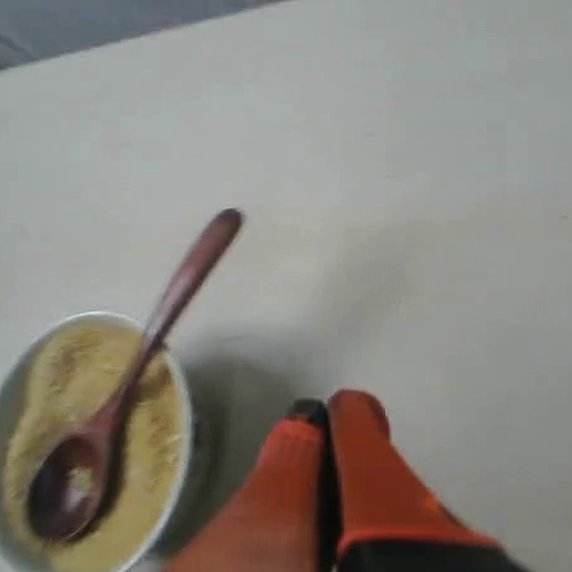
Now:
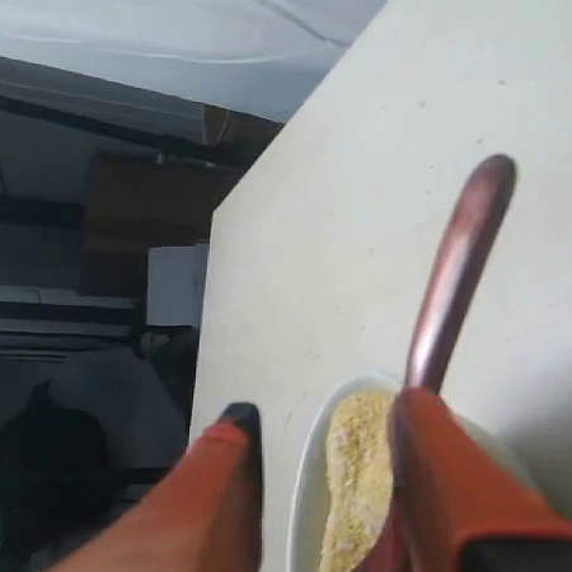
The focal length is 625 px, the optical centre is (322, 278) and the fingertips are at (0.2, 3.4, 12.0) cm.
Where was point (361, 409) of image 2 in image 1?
[83, 338]
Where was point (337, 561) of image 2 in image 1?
[32, 442]
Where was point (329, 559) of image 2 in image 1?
[23, 443]
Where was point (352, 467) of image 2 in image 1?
[62, 377]
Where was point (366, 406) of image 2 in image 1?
[89, 335]
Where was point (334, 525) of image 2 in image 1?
[33, 419]
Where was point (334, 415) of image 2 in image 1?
[53, 340]
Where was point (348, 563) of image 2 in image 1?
[46, 443]
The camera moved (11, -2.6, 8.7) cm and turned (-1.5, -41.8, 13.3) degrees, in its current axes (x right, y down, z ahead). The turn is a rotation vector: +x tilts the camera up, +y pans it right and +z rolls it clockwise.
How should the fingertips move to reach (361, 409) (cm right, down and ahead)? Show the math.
Match in image 1: (83, 338)
Lens distortion: small
Corrected for the turn = (83, 338) rotated by (1.5, 41.8, -13.3) degrees = (575, 320)
Parallax in x = 575 - 361 = 214 px
Pixels from centre = 575 - 322 = 253 px
Depth = (focal length * move right - pixels from centre * move ahead) / parallax = (625 * 11 - 253 * 8.7) / 214 = (6875 - 2201.1) / 214 = 4673.9 / 214 = 21.8 cm
Right of the camera = (x - centre x) * depth / focal length = (361 - 322) * 21.8 / 625 = 1.4 cm
Down from the camera = (y - centre y) * depth / focal length = (409 - 278) * 21.8 / 625 = 4.6 cm
Offset = (right, down, depth) - fingertips = (1.4, 4.6, 21.8) - (0.2, 3.4, 12.0) = (1.2, 1.2, 9.8) cm
Would closing now pinch that exact spot? no
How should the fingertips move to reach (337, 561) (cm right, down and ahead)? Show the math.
Match in image 1: (32, 442)
Lens distortion: small
Corrected for the turn = (32, 442) rotated by (1.5, 41.8, -13.3) degrees = (551, 425)
Parallax in x = 551 - 337 = 214 px
Pixels from centre = 551 - 322 = 229 px
Depth = (focal length * move right - pixels from centre * move ahead) / parallax = (625 * 11 - 229 * 8.7) / 214 = (6875 - 1992.3) / 214 = 4882.7 / 214 = 22.8 cm
Right of the camera = (x - centre x) * depth / focal length = (337 - 322) * 22.8 / 625 = 0.5 cm
Down from the camera = (y - centre y) * depth / focal length = (561 - 278) * 22.8 / 625 = 10.3 cm
Offset = (right, down, depth) - fingertips = (0.5, 10.3, 22.8) - (0.2, 3.4, 12.0) = (0.3, 6.9, 10.8) cm
Would closing now pinch that exact spot? no
